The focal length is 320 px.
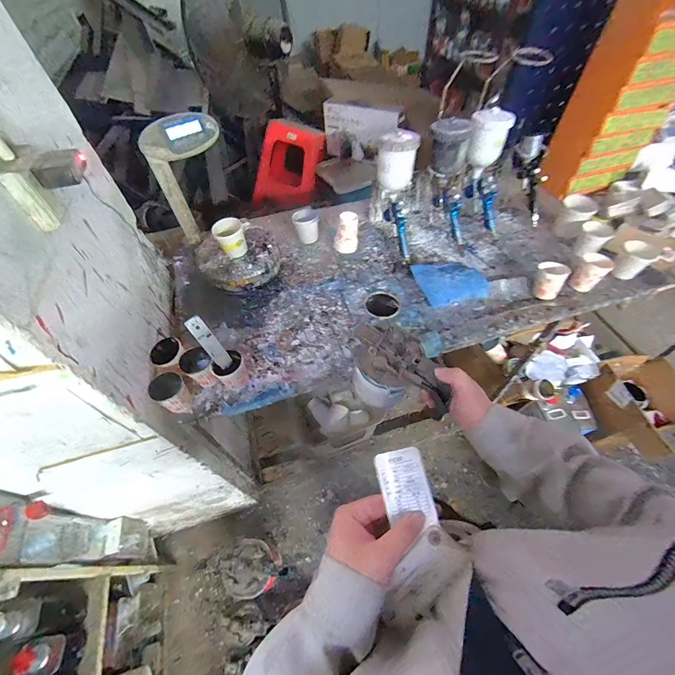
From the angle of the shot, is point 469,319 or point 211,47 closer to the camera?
point 469,319

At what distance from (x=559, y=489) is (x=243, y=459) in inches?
40.06

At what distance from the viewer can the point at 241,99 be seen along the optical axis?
1729mm

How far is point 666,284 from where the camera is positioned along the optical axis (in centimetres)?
79.5

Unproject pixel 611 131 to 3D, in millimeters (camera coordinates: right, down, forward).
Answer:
(724, -544, 855)

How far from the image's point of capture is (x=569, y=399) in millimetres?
1164

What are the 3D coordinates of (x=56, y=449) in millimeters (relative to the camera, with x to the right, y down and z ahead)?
(-496, 197, 570)

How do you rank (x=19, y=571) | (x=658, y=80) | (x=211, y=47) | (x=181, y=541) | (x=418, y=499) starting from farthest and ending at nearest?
1. (x=211, y=47)
2. (x=181, y=541)
3. (x=658, y=80)
4. (x=19, y=571)
5. (x=418, y=499)

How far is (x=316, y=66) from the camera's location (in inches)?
90.35

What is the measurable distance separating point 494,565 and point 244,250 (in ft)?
2.609

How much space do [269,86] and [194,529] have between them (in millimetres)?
2054

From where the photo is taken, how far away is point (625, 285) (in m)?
0.808

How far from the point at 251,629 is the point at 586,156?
5.470 ft

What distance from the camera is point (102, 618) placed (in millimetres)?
783

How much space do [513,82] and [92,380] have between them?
1311 mm

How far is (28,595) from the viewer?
689 mm

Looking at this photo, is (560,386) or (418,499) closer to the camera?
(418,499)

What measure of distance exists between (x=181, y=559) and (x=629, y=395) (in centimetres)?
162.8

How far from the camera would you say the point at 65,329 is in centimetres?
46.7

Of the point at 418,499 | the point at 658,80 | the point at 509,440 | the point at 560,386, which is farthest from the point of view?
the point at 560,386

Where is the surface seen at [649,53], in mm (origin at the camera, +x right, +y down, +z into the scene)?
(695, -633, 720)

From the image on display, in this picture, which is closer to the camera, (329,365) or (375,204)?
(329,365)

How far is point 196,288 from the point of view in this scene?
86.8 cm
